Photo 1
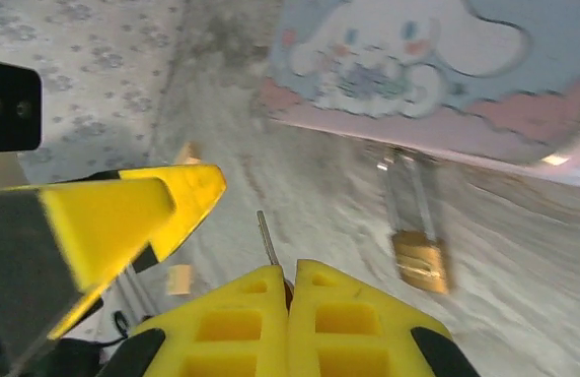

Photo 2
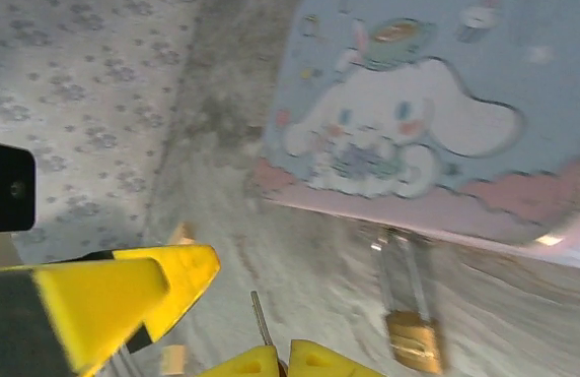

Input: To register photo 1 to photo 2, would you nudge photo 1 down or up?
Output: down
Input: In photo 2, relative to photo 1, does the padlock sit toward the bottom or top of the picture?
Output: bottom
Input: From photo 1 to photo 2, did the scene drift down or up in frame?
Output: down
